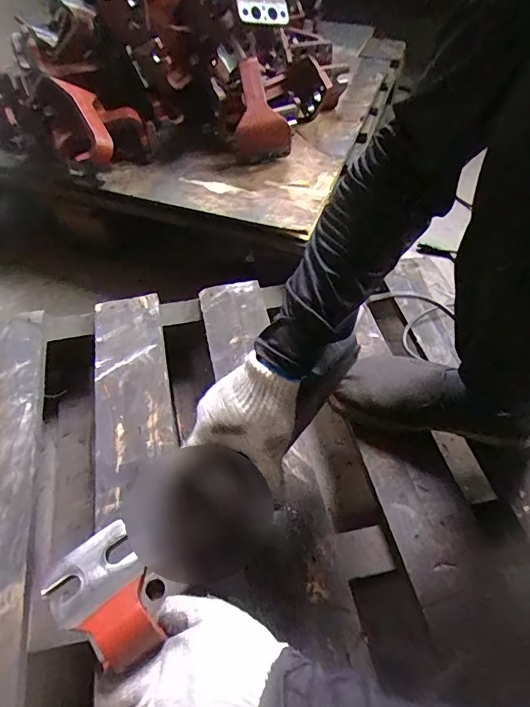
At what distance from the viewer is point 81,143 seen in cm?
80.6

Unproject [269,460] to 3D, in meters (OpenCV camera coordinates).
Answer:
(0.004, 0.097, 0.407)

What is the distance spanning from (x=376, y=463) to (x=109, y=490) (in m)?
0.321

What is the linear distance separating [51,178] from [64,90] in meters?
0.147

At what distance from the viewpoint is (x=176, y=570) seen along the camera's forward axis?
19.04 inches

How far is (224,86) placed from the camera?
81.7 cm

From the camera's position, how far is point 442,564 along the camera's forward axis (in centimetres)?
51.3

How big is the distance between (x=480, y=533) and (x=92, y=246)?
842 mm

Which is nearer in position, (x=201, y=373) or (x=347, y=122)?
(x=201, y=373)

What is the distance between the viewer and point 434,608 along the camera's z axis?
49.3cm

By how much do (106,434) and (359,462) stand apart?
1.174 ft

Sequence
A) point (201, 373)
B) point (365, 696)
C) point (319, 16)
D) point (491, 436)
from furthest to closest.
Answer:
point (319, 16) → point (201, 373) → point (491, 436) → point (365, 696)

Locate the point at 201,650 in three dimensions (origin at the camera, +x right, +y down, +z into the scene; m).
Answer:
(-0.045, 0.208, 0.318)

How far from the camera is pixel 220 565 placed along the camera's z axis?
497mm

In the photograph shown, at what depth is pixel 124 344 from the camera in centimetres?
66.5

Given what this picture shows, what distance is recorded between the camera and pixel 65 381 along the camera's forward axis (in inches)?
28.16

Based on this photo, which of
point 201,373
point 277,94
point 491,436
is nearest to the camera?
point 491,436

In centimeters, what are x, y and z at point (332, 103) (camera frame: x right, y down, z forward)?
(13.9, -51.3, 93.1)

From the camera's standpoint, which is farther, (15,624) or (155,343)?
(155,343)

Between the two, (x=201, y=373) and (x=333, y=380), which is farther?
(x=201, y=373)

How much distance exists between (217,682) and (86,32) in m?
1.030

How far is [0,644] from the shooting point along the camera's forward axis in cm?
44.4

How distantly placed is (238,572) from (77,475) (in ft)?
0.955
